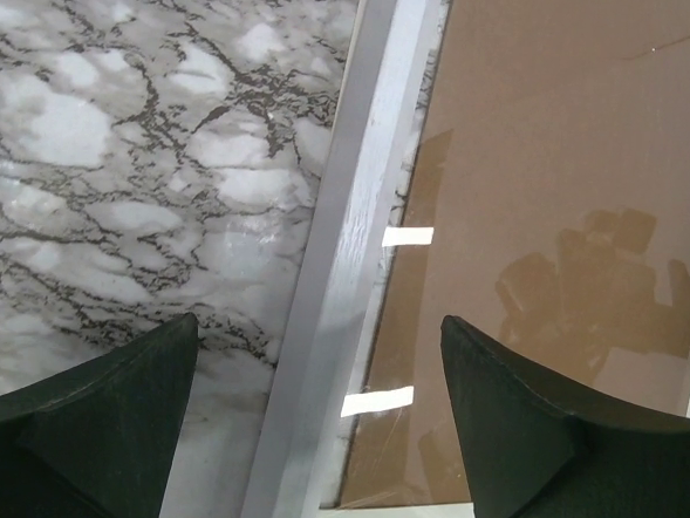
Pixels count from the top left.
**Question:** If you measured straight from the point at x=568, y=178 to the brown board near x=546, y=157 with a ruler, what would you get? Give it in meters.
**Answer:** They're about 0.019 m apart.

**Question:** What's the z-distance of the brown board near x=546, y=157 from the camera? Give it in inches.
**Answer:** It's roughly 8.8 in from the lens.

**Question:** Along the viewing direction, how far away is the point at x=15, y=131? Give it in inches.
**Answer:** The depth is 5.0 in.

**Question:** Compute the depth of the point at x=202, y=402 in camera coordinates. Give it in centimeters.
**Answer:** Its depth is about 15.5 cm.

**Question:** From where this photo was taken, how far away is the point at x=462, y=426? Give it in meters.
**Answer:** 0.125 m or so.

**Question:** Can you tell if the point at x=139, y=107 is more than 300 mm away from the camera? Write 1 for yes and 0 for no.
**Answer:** 0

